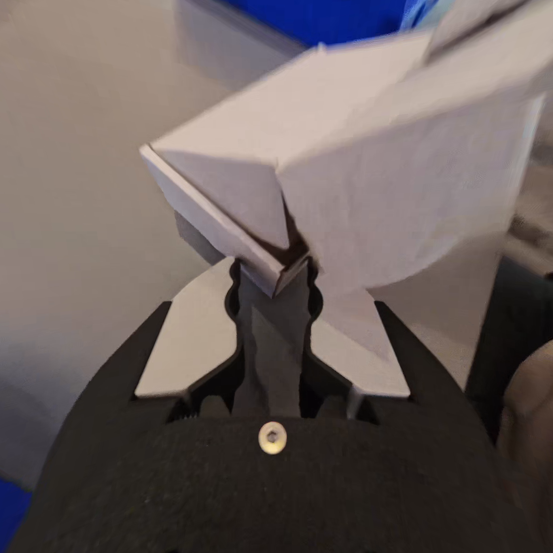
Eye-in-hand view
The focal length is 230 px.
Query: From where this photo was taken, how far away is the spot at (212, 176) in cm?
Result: The z-distance from the camera to the spot at (212, 176) is 10.8 centimeters.
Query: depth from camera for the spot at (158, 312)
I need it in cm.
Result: The spot at (158, 312) appears at a camera distance of 8.6 centimeters.
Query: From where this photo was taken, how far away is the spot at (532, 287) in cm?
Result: Looking through the camera, the spot at (532, 287) is about 27.1 centimeters away.
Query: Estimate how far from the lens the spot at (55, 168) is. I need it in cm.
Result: Seen from the camera, the spot at (55, 168) lies at a depth of 17.9 centimeters.
